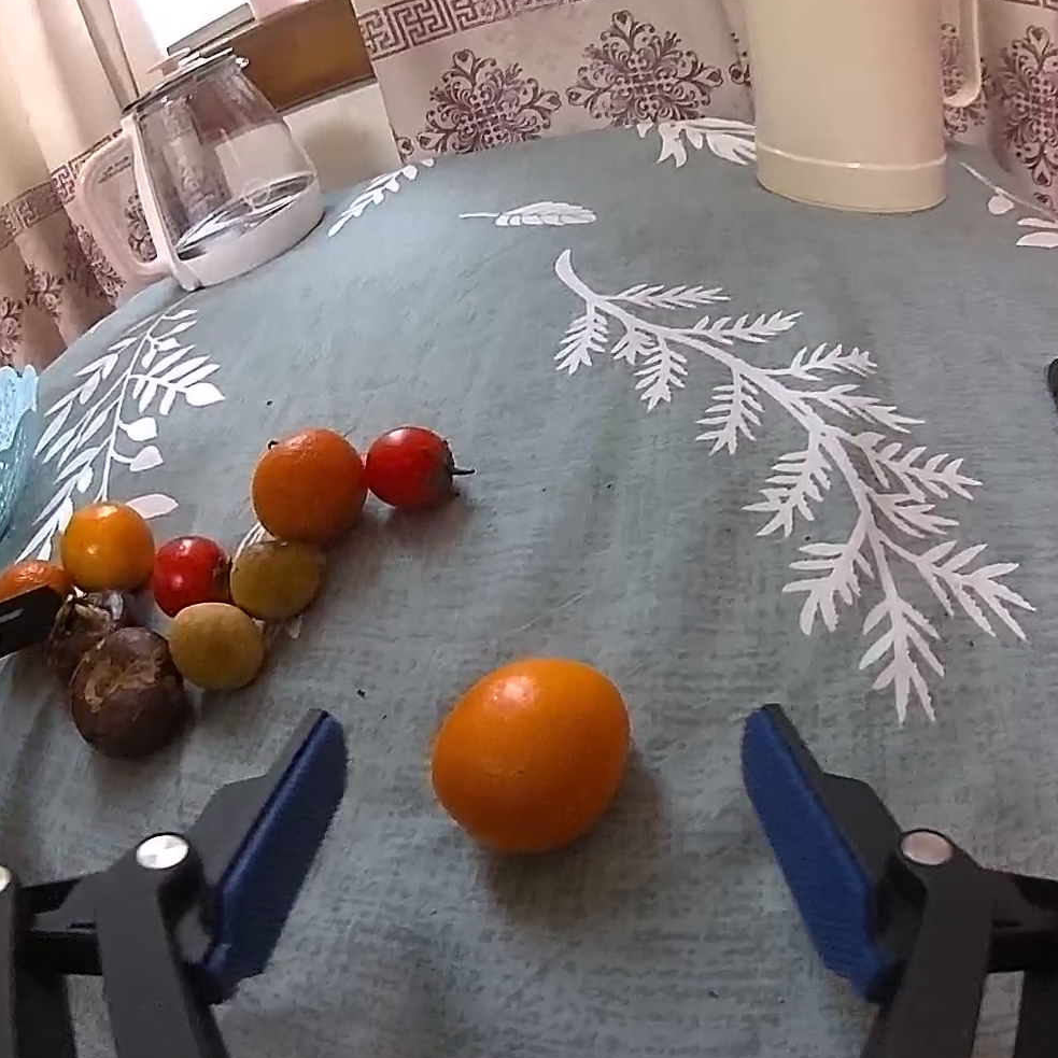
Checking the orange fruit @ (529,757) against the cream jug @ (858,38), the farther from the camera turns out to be the cream jug.
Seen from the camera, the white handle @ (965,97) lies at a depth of 28 centimeters.
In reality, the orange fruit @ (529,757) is 4 centimeters wide.
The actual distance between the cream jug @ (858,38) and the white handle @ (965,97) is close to 11 centimeters.
